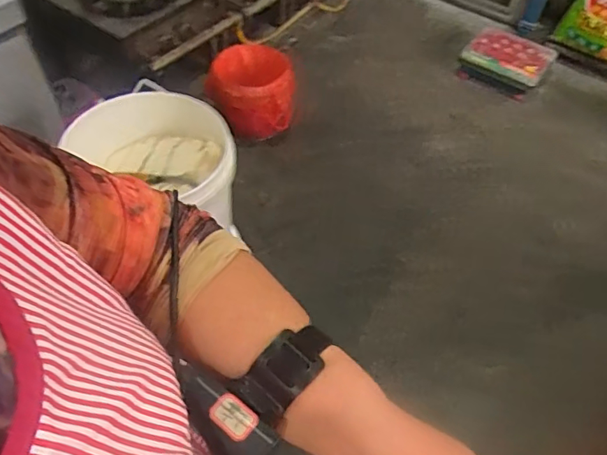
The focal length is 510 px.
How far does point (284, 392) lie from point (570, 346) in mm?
1347

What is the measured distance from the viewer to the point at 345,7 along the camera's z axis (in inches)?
91.23

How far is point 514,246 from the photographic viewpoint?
1669 mm

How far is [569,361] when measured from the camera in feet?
4.601

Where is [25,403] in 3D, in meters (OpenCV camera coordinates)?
(-0.111, 0.070, 0.205)

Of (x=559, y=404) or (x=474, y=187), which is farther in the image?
(x=474, y=187)

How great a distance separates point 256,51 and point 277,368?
1.754 meters

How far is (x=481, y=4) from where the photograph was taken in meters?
2.543

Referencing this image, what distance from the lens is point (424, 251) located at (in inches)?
64.80

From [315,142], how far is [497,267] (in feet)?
2.794

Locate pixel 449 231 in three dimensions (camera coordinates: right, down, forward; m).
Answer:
(0.473, 0.013, 1.660)

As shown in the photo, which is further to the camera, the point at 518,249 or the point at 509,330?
the point at 518,249

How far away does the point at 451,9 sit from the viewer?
2620 mm

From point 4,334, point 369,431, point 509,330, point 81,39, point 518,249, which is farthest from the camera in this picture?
point 81,39

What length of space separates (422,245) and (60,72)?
1469 millimetres

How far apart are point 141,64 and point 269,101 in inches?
18.49

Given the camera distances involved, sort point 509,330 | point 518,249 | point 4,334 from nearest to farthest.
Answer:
1. point 4,334
2. point 509,330
3. point 518,249

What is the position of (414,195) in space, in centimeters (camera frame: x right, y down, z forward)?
(37.4, -10.7, 173.8)

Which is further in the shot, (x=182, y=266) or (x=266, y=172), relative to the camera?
(x=266, y=172)

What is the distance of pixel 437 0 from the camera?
264.7 cm

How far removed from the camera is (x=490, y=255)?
163.2 centimetres

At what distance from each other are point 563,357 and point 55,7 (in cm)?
199.9

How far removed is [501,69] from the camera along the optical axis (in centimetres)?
220.3
